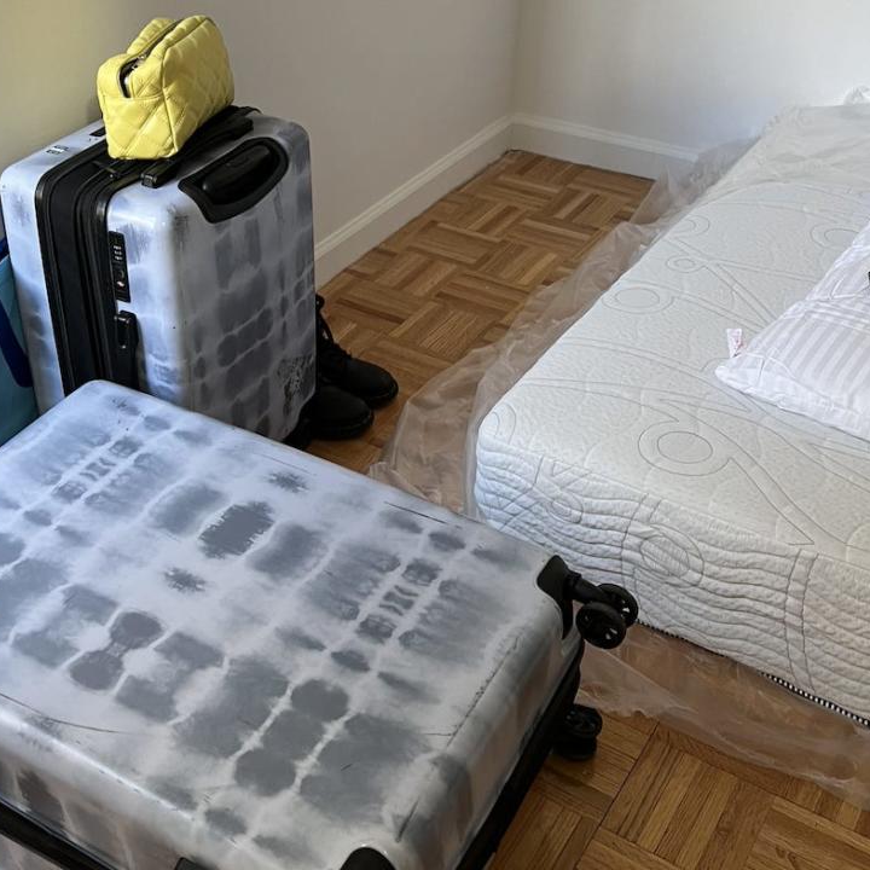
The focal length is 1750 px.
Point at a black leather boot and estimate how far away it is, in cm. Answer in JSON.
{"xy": [349, 367], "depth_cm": 269.6}
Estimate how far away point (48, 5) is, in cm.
225.4
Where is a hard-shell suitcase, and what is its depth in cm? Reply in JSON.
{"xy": [172, 270], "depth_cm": 215.1}
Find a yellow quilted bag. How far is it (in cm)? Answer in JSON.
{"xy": [164, 87], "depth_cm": 215.5}
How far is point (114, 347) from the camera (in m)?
2.245
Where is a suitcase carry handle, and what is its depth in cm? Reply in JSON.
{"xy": [201, 141], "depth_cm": 224.5}
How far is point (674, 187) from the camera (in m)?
3.211
